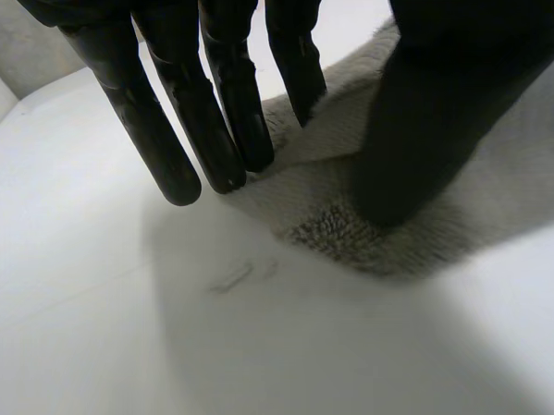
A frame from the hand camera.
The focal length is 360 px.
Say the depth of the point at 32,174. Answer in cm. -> 28.7 centimeters
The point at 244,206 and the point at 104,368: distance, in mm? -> 79 millimeters
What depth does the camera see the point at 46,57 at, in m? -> 0.564 meters
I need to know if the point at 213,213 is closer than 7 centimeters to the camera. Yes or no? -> no
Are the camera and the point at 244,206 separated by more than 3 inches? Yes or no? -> yes
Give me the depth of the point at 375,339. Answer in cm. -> 9.7 centimeters
